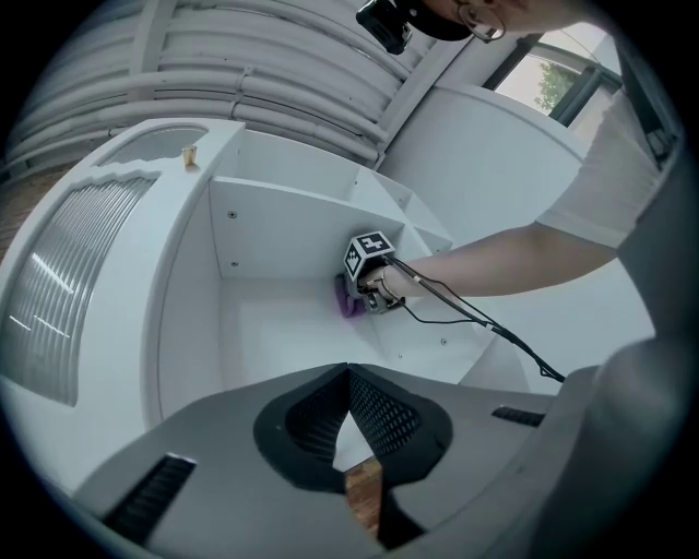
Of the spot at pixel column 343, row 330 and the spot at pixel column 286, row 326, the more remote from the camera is the spot at pixel column 343, row 330.
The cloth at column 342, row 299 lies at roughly 18.1 in from the camera.
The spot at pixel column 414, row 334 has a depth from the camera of 14.3 in.
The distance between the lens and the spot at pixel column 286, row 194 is 9.0 in.
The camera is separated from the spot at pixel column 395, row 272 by 11.3 in.
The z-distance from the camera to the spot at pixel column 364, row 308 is 17.5 in.
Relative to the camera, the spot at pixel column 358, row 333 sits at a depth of 17.2 in.
